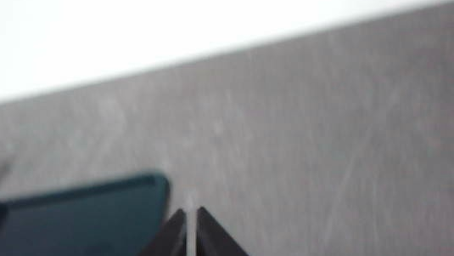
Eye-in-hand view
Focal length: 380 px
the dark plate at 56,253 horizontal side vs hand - Left
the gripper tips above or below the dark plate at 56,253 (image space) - Above
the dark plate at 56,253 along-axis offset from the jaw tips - 189 millimetres
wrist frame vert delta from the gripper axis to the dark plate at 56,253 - Down 166 millimetres
